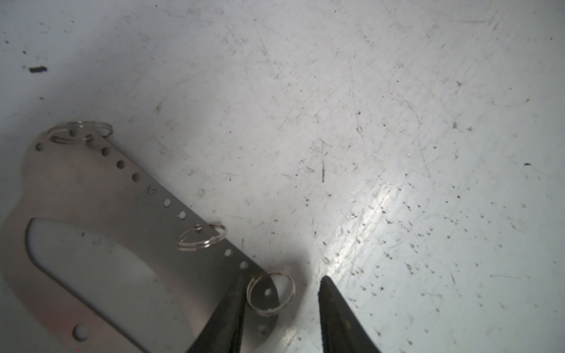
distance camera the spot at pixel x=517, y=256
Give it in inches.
4.7 in.
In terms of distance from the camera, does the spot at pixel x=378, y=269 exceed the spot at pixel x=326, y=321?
Yes.
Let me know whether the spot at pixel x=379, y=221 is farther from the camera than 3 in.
Yes.
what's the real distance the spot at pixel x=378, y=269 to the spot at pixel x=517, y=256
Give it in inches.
3.4 in.
